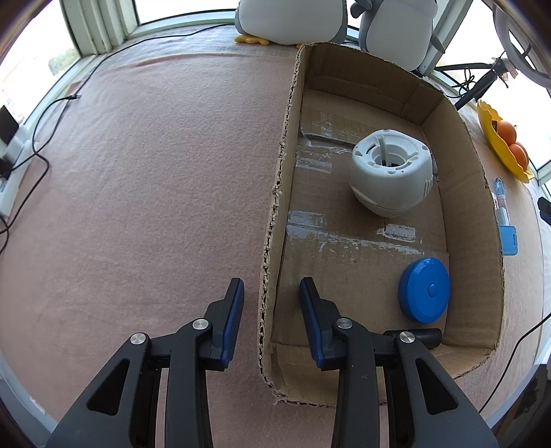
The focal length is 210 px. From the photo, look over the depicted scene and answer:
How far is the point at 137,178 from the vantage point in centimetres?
15.2

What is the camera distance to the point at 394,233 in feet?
0.487

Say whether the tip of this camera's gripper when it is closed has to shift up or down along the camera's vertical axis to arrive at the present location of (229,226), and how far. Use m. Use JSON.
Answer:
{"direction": "up", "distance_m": 0.037}

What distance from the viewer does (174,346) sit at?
0.065 meters

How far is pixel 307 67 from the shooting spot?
0.165 m

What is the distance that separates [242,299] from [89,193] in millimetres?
174

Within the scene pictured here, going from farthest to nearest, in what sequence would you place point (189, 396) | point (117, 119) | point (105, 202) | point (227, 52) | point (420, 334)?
1. point (227, 52)
2. point (117, 119)
3. point (105, 202)
4. point (420, 334)
5. point (189, 396)

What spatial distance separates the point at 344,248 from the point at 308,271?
31 millimetres

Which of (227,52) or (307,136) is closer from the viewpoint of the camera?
(307,136)

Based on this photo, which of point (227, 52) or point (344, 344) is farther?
point (227, 52)

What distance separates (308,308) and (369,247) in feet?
0.250

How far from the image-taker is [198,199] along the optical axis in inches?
5.91

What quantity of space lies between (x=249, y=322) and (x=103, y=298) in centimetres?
11.6

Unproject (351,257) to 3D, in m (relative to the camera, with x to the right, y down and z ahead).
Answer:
(0.056, 0.019, 0.139)

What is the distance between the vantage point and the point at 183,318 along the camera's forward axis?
0.124m

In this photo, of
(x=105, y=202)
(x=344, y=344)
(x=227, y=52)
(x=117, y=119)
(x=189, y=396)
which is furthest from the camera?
(x=227, y=52)

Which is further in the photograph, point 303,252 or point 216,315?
point 303,252

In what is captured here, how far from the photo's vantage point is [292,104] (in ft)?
0.355

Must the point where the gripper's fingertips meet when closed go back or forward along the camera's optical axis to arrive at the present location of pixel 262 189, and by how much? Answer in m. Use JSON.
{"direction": "forward", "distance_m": 0.025}

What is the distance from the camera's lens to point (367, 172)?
11.9 centimetres

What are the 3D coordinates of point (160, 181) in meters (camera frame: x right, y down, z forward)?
(-0.089, -0.038, 0.153)

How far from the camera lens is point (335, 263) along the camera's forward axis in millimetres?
138

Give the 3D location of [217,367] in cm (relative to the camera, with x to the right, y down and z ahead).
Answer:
(-2.0, 5.2, 6.7)

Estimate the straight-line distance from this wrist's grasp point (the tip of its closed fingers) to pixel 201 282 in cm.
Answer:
4.5

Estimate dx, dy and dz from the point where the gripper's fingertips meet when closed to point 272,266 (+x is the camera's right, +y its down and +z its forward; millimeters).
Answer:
(1, -20, -44)

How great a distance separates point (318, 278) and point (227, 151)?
12.0 cm

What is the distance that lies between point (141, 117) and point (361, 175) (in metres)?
0.220
